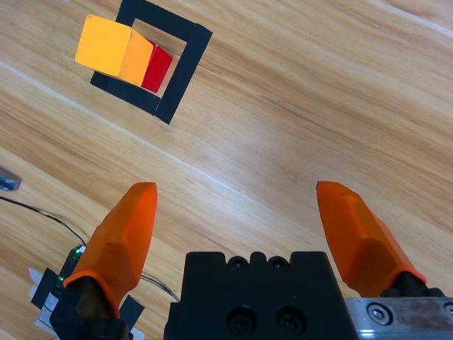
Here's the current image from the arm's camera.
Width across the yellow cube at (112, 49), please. 3.8 centimeters
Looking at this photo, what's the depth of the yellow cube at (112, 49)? 21.0 centimeters
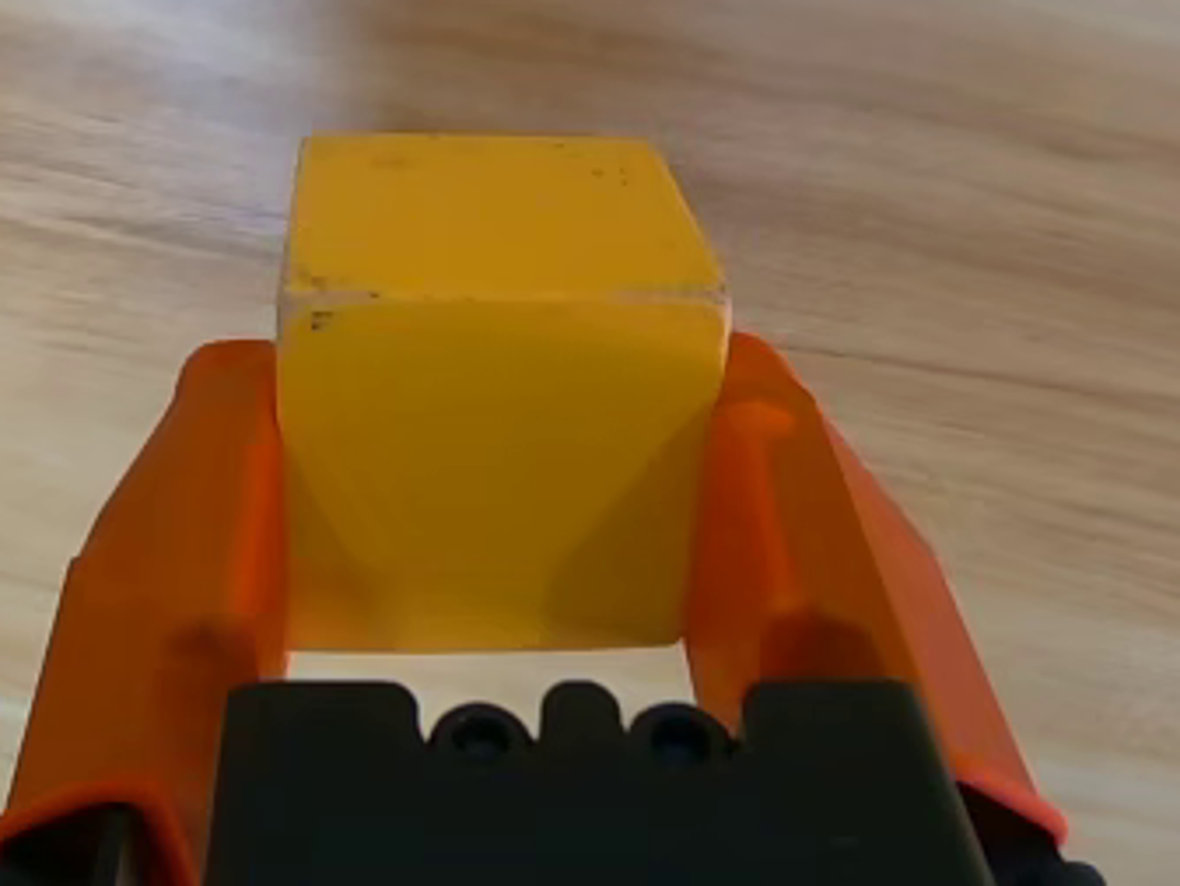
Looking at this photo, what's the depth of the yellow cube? 11.9 centimeters
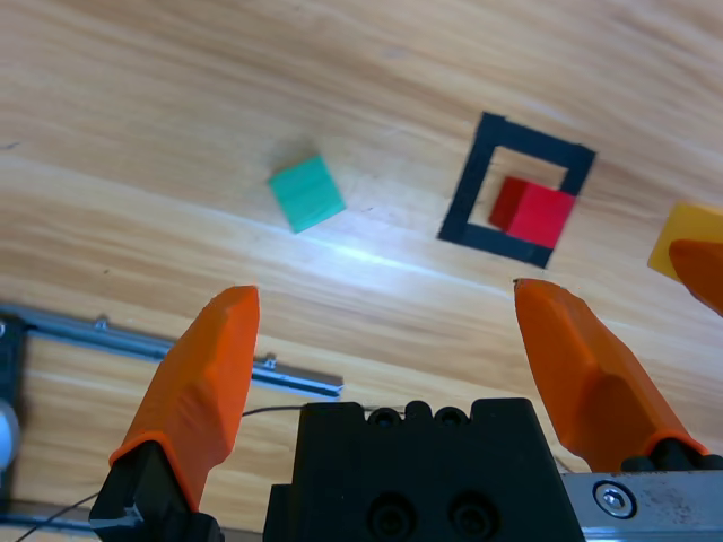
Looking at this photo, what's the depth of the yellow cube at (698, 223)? 22.9 centimeters
